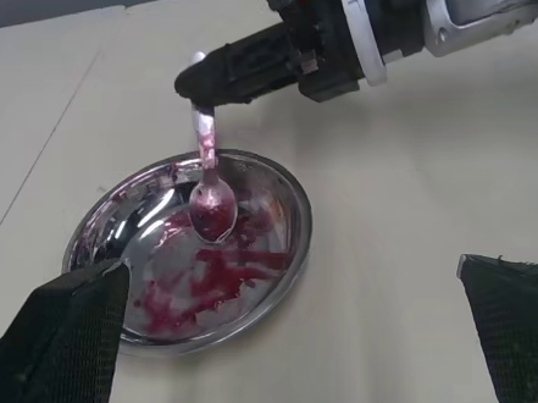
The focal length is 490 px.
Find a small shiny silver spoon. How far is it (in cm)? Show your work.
Position in the image: (210, 185)
Edges: (213, 125), (213, 242)
Size in the image = 242 - 125 = 117 px
Physical size: about 7.1 cm
Depth = focal length * physical size / size in the image = 490 * 7.1 / 117 = 29.7 cm
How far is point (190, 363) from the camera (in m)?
0.238
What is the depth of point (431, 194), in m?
0.274
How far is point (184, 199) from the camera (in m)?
0.297
